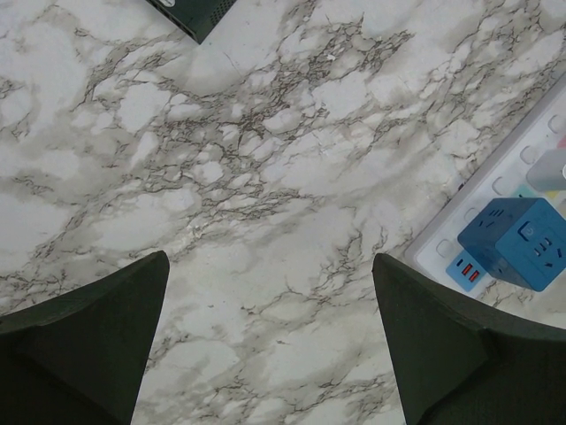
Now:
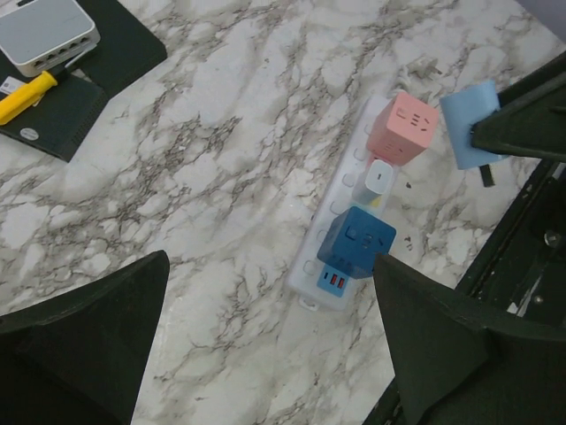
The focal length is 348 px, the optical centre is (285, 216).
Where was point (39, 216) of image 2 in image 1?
[159, 101]
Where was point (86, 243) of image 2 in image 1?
[201, 145]
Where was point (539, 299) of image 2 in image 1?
out of view
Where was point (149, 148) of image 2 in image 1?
[293, 48]
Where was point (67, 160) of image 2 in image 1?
[199, 41]
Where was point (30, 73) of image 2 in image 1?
out of view
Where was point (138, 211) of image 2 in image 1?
[264, 123]
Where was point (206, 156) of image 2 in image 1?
[357, 75]
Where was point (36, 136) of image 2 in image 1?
[172, 3]
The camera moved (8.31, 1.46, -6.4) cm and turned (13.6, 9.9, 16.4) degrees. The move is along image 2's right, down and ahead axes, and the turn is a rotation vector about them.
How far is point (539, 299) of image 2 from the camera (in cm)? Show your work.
Same point in image 1: out of view, so can't triangulate
Depth by eye ≈ 49.5 cm
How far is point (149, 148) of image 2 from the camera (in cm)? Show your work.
Same point in image 1: (293, 48)
Lens distortion: small
Corrected for the turn = (293, 48) rotated by (-13.6, -9.9, -16.4) degrees = (201, 150)
Shift in x = 201 − 149 = 52 px
Pixels from centre = 201 − 285 = -84 px
Depth = (focal length × move right − pixels from centre × move ahead) / shift = (348 × 8.31 − (-84) × (-6.4)) / 52 = (2891.88 − 537.6) / 52 = 2354.28 / 52 = 45.3 cm
